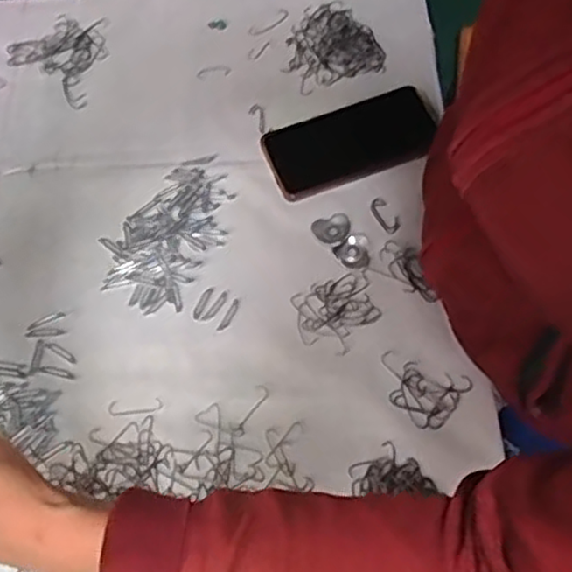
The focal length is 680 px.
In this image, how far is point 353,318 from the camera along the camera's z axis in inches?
23.58

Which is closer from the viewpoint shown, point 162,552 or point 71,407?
point 162,552

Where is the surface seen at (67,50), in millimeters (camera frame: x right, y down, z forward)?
(-237, -256, 728)

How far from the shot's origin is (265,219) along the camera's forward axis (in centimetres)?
64.0

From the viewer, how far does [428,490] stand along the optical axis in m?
0.54

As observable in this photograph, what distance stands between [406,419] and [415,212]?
0.19 metres

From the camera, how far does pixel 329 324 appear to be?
59.7 centimetres

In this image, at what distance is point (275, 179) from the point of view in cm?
65.1

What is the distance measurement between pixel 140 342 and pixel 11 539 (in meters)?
0.29

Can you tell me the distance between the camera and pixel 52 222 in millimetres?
642

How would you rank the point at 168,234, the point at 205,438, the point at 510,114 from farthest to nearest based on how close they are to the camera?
the point at 168,234 → the point at 205,438 → the point at 510,114

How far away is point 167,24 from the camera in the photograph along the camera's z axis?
740mm

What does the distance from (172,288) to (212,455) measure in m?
0.15

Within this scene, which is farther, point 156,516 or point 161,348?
point 161,348

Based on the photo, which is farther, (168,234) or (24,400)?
(168,234)

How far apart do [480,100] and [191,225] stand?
376mm

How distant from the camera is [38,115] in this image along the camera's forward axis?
693 mm

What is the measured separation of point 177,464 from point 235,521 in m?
0.24

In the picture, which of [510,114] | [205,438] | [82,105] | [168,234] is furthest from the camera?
[82,105]

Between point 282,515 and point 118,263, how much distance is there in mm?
361

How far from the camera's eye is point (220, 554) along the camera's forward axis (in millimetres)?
302

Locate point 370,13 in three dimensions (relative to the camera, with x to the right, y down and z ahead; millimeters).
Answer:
(94, -305, 767)

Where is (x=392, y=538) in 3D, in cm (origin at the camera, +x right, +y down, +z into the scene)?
(4.6, 11.0, 30.1)
